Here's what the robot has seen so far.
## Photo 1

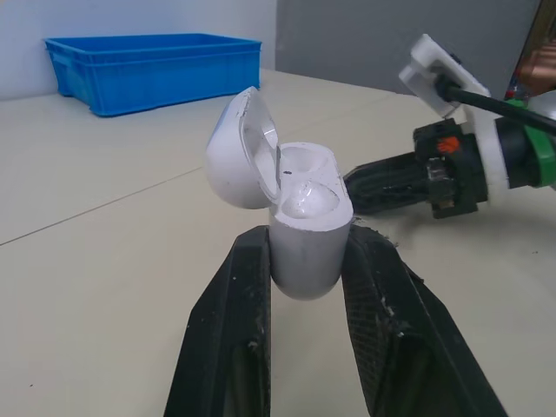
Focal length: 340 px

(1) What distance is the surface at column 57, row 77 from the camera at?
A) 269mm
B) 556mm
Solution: B)
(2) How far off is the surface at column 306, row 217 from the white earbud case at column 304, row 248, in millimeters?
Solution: 7mm
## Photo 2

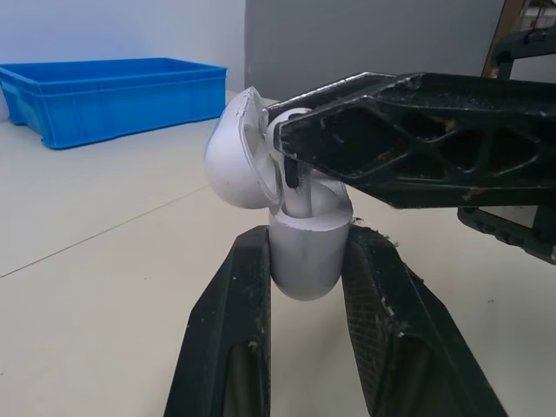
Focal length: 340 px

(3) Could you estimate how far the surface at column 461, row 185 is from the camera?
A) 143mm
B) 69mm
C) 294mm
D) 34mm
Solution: B)
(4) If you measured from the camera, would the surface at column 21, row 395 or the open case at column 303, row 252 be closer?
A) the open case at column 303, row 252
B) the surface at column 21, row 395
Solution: A)
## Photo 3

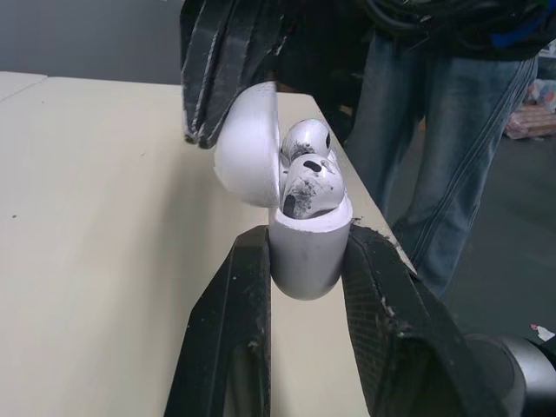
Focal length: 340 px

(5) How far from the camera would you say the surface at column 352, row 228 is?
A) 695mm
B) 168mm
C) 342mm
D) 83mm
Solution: D)
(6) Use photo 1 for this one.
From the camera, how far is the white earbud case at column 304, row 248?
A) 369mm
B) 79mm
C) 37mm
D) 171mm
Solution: B)
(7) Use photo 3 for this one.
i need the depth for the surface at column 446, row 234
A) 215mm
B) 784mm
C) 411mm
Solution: B)
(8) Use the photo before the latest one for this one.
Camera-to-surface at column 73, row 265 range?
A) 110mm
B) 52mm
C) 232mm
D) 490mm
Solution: C)
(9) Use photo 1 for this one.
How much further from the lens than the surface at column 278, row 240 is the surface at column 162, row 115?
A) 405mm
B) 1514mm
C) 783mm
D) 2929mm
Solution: A)
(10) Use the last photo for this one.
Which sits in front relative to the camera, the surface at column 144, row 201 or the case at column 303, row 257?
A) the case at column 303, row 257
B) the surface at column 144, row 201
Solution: A)
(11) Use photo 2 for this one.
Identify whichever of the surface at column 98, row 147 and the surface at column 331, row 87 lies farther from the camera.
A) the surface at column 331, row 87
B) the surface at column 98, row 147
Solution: B)
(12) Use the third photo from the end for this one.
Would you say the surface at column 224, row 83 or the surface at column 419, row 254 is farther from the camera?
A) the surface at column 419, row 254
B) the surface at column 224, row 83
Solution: B)
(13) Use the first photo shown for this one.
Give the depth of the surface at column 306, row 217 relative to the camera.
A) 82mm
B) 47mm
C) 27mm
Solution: A)
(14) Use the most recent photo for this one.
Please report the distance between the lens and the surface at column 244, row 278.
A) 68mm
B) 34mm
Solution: A)
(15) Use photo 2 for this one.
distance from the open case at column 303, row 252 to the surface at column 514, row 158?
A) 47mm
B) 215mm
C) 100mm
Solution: A)
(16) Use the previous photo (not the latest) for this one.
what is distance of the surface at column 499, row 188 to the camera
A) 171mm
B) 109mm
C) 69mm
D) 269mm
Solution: C)
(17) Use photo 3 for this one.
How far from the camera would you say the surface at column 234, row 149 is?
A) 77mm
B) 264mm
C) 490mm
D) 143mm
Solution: A)
